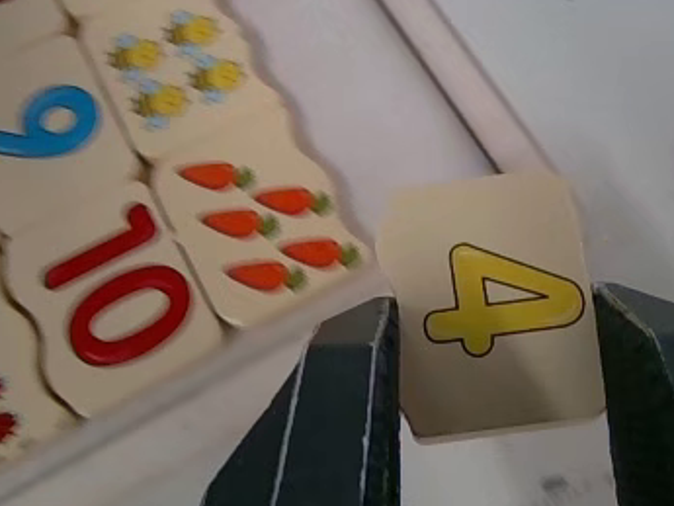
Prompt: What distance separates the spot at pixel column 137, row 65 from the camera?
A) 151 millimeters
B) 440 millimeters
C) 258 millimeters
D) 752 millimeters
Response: A

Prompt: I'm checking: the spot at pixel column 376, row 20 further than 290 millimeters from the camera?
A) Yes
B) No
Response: B

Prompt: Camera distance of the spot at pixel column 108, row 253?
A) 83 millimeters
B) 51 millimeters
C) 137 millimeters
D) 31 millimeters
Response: C

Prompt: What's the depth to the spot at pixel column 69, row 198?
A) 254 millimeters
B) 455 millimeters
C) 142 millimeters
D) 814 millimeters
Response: C

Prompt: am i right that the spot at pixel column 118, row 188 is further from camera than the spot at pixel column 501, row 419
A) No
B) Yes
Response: B

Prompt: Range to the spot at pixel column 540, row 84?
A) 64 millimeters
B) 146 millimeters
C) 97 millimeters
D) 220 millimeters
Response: B

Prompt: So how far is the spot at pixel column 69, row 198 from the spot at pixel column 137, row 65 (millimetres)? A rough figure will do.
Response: 29 millimeters.

